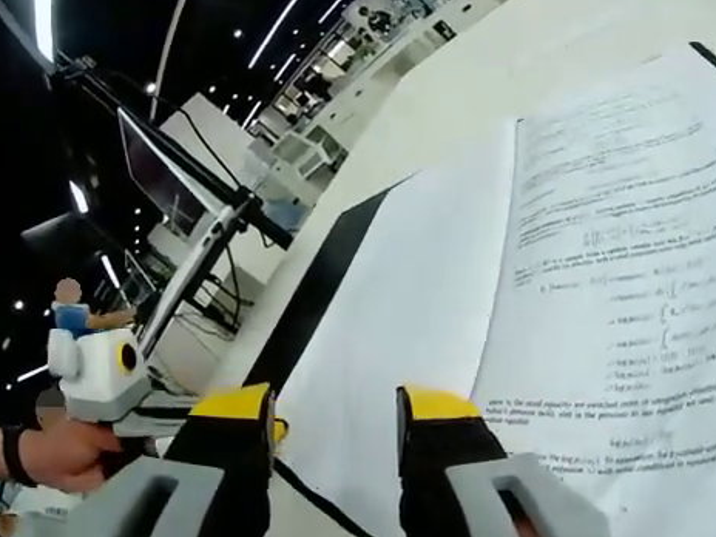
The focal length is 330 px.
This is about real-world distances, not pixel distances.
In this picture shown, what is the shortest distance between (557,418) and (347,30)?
5.861 meters

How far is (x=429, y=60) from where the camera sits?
78.9cm

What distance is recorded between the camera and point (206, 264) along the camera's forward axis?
0.471 metres

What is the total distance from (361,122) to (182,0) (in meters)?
2.154

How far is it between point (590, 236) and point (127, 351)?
314 millimetres

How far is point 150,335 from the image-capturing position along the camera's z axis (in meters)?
0.384

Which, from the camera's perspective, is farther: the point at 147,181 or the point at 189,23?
the point at 189,23

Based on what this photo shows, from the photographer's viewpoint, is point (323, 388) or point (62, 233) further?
point (62, 233)

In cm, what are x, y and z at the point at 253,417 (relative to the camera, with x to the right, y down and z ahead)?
(-2.8, 4.1, 7.9)

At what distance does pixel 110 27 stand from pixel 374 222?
11.099ft

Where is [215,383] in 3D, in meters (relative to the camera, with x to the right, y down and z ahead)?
(-0.207, 0.174, 0.429)

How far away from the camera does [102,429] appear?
0.552 ft

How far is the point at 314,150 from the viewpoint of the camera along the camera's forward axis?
299.5 cm

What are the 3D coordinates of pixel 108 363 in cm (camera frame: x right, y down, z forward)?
(-18.1, 7.4, 18.2)

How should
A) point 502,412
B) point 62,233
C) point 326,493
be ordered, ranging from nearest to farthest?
1. point 502,412
2. point 326,493
3. point 62,233

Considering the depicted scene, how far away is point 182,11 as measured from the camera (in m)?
2.076

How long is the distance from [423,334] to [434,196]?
0.144 meters

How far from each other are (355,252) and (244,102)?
5.444 m

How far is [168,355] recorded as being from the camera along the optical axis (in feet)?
4.810

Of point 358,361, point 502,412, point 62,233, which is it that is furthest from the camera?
point 62,233

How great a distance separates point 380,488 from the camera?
0.426 ft

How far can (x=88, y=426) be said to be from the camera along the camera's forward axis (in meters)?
0.166

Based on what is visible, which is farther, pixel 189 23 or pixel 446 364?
pixel 189 23
